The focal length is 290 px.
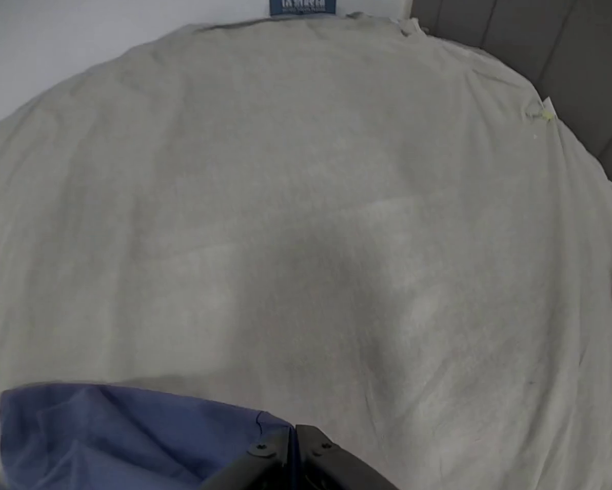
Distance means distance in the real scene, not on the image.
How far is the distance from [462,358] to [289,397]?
0.342 feet

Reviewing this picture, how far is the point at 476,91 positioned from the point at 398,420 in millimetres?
393

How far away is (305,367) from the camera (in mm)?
147

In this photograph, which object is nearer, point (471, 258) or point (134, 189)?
point (471, 258)

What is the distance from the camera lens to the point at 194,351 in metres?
0.149

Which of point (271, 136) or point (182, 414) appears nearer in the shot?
point (182, 414)

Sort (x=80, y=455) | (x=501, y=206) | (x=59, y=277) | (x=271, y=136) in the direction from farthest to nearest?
1. (x=271, y=136)
2. (x=501, y=206)
3. (x=59, y=277)
4. (x=80, y=455)

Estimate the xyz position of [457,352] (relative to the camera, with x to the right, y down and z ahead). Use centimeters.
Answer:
(9.1, 6.0, 14.9)

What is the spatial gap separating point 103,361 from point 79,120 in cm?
37.2

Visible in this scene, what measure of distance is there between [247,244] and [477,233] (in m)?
0.163

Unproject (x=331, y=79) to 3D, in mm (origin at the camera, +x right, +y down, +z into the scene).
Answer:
(30, -200, 318)

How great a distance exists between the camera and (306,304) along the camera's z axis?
16.5 centimetres

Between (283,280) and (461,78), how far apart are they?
1.239ft

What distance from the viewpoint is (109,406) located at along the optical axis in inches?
4.81

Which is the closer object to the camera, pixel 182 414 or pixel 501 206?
pixel 182 414

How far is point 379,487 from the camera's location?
0.054 meters

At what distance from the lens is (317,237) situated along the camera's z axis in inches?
7.44

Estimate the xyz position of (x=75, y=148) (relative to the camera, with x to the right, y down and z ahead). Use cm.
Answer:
(-27.1, -13.3, 27.2)

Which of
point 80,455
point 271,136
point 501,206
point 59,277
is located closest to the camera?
point 80,455

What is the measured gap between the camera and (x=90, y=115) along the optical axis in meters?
0.321

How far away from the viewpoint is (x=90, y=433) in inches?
4.46

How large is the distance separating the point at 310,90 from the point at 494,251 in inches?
9.61

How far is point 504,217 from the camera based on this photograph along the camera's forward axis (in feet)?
0.659
